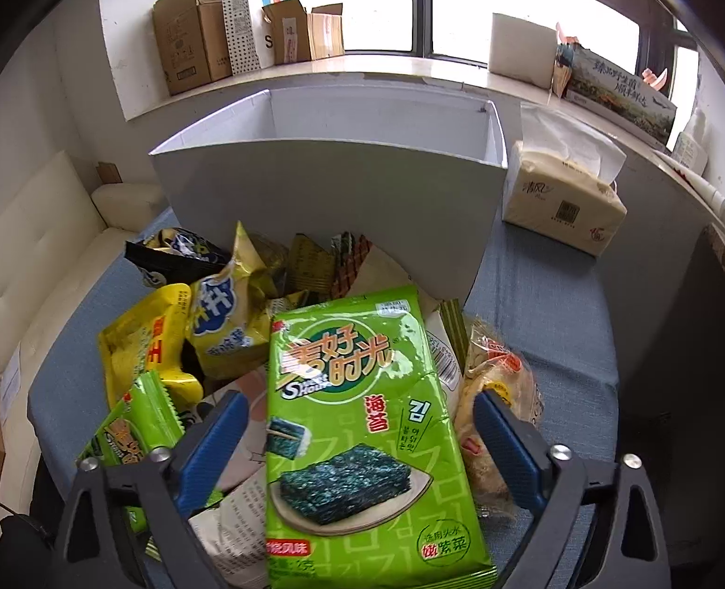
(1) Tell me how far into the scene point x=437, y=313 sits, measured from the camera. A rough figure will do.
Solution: 14 cm
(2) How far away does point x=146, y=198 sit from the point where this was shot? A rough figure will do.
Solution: 65 cm
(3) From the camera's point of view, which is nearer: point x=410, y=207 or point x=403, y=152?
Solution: point x=403, y=152
